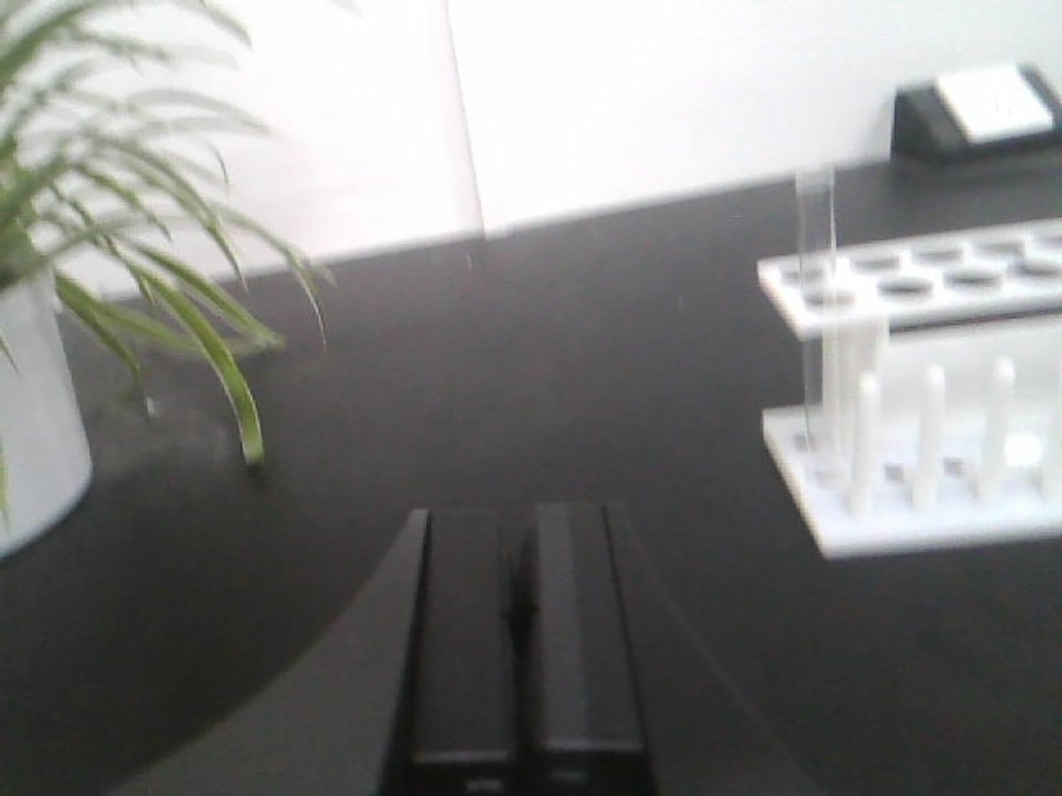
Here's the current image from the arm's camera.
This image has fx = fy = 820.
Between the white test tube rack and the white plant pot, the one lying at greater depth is the white plant pot.
